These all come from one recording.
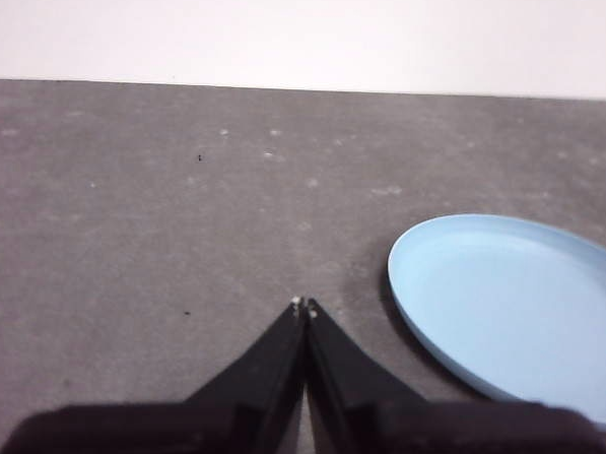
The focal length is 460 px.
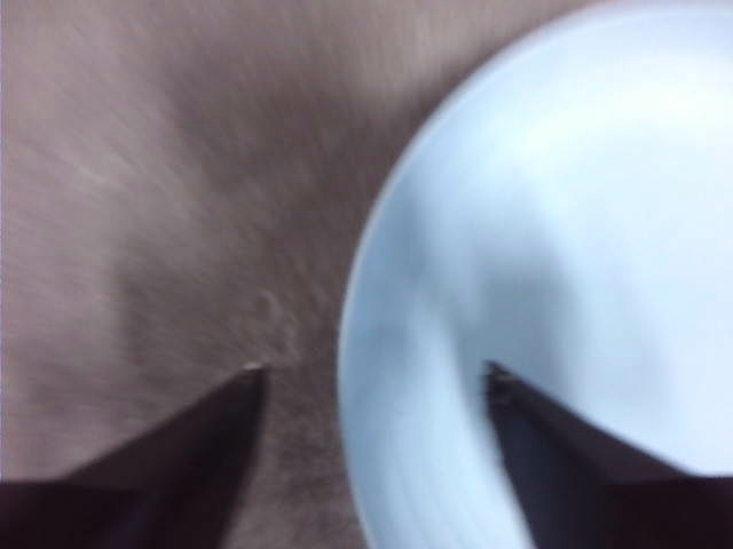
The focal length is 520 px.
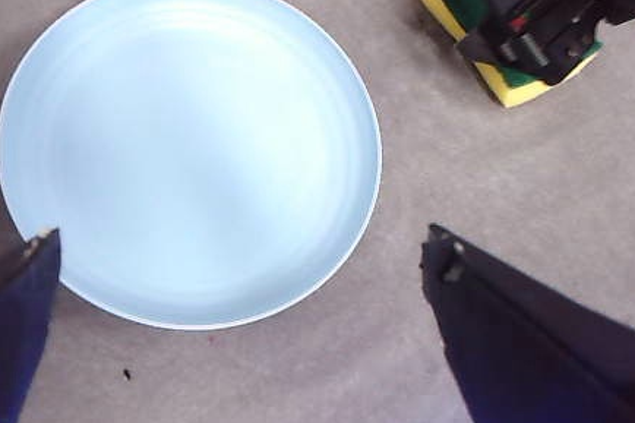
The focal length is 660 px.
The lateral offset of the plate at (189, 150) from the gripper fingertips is 3.1 centimetres to the left.
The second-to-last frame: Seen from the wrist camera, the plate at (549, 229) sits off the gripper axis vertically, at 2.8 centimetres up.
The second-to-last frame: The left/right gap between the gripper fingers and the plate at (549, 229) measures 5.2 centimetres to the right.
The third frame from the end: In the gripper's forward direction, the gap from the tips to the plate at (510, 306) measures 18.4 centimetres.
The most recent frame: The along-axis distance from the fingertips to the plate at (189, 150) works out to 23.5 centimetres.
